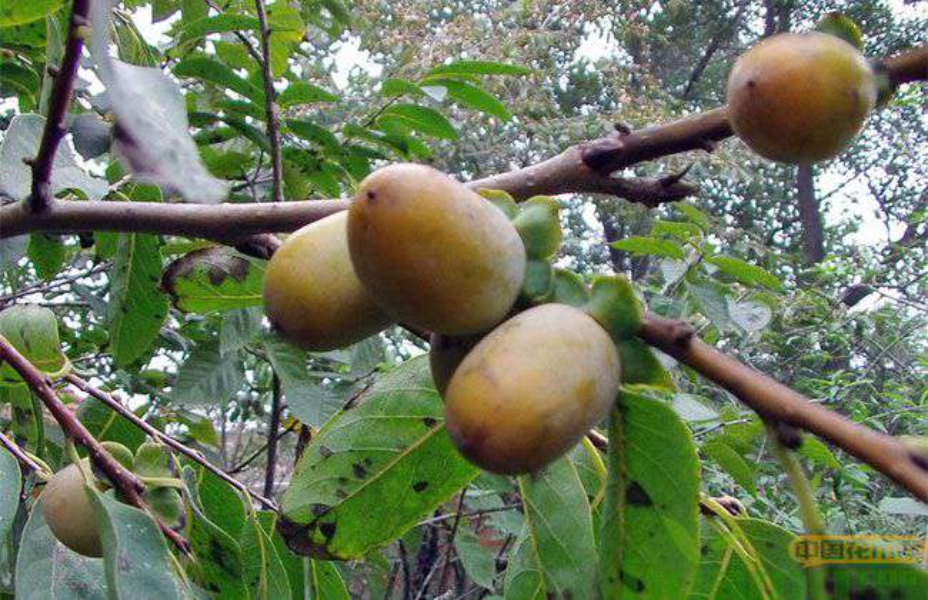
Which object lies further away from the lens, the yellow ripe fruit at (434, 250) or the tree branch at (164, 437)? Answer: The tree branch.
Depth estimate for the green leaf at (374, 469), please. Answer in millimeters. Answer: ~347 millimeters.
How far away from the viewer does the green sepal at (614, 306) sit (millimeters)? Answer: ~283 millimeters.
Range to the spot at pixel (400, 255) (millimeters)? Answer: ~268 millimeters.
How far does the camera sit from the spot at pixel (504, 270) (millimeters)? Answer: ~278 millimeters.
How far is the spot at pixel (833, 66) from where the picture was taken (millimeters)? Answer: ~279 millimeters.
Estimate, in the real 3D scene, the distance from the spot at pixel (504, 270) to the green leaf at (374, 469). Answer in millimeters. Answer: ~91 millimeters.
